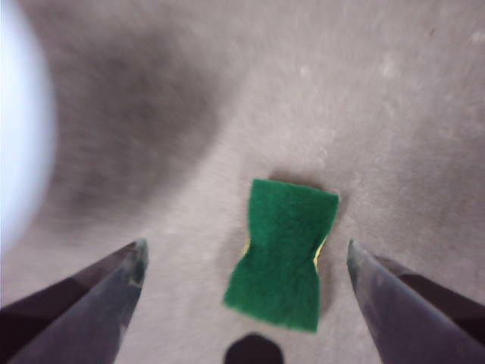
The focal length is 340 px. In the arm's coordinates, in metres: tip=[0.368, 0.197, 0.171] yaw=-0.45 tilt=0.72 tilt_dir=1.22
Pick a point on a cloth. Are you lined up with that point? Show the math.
Cloth: at (284, 252)
Spot straight below the gripper: (261, 273)
Error right in the image ≈ 0.018 m
Error up in the image ≈ 0.014 m
Image right, in the arm's axes = (cos(yaw), sin(yaw)) = (cos(-0.45), sin(-0.45)) = (0.900, -0.435)
Image up, in the arm's axes = (-sin(yaw), cos(yaw)) = (0.435, 0.900)
Move = error right × image right + error up × image up = 0.018 × (0.900, -0.435) + 0.014 × (0.435, 0.900) = (0.022, 0.005) m
New position = tip + move = (0.368, 0.197) + (0.022, 0.005) = (0.390, 0.202) m
Distance to move = √(0.022² + 0.005²) = 0.023 m
Lined up (within 0.02 m)? 0.023 ≥ 0.02, so no
